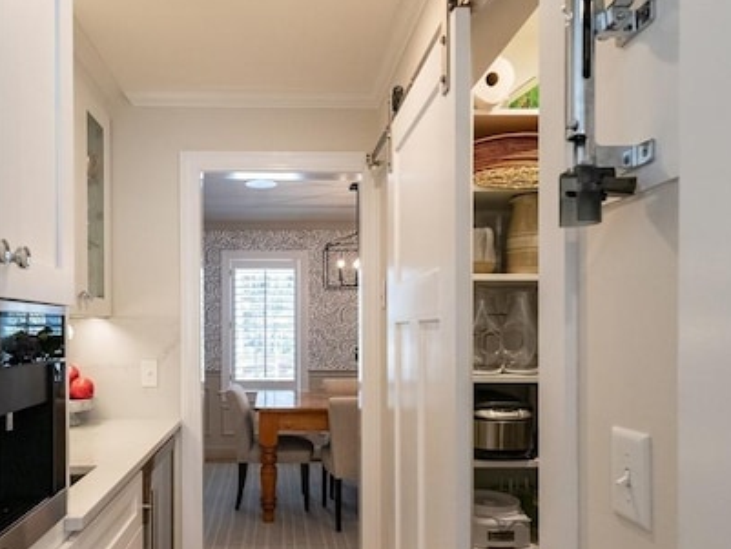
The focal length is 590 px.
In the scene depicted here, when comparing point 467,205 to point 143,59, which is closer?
point 467,205

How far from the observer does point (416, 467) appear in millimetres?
1647

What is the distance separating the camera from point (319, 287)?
21.0ft

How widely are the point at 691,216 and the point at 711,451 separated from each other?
207 mm

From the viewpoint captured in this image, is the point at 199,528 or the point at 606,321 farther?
the point at 199,528

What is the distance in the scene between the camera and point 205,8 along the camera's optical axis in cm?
211

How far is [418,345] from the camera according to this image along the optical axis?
1.65 metres

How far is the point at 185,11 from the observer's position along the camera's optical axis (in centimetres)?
213

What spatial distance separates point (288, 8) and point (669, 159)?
1.75 metres

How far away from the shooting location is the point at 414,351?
1.70 meters

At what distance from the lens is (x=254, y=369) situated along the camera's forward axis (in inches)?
244

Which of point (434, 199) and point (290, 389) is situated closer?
point (434, 199)

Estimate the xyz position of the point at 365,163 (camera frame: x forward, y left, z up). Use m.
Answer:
(2.92, 0.02, 0.52)

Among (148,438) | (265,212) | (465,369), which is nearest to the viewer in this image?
(465,369)

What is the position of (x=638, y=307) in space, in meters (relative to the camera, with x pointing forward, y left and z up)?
(0.78, -0.33, -0.05)

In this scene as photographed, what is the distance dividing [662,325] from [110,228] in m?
2.49

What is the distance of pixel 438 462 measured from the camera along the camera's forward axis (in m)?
1.41

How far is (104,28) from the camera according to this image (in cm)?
221

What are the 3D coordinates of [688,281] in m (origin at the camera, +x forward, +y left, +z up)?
(0.57, -0.29, -0.01)

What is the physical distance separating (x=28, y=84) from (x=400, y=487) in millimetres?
1506

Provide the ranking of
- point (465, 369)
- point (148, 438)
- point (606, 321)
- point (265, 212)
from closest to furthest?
point (606, 321) → point (465, 369) → point (148, 438) → point (265, 212)

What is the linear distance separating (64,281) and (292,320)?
202 inches

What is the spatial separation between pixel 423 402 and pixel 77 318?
1666 millimetres
